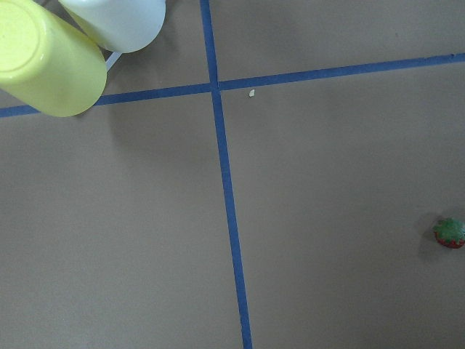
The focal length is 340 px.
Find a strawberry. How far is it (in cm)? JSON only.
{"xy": [450, 234], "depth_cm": 35.0}
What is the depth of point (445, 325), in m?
0.38
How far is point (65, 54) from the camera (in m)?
0.22
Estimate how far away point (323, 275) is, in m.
0.37
